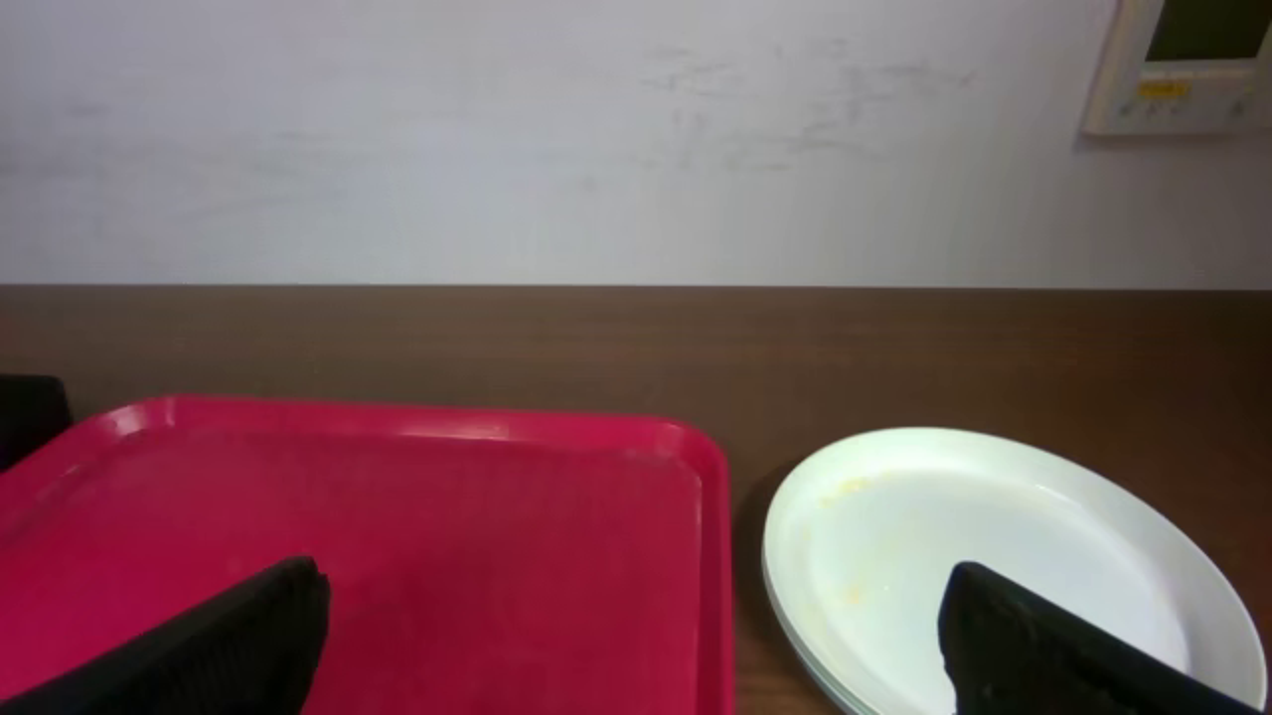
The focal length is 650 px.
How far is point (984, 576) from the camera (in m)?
0.085
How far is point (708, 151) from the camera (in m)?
0.564
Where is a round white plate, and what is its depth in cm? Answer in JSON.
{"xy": [907, 503], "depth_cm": 33.7}
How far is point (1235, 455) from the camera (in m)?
0.381
